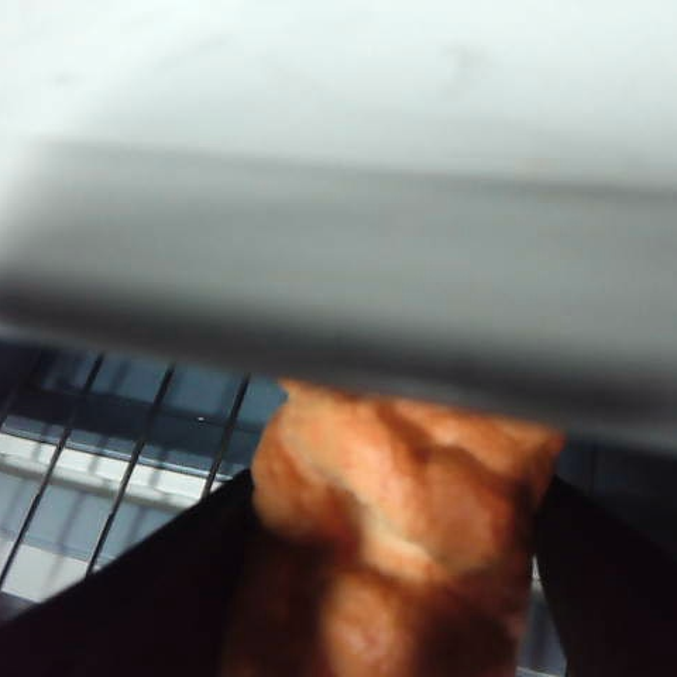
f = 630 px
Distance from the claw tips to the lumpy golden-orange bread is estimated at 3 cm.
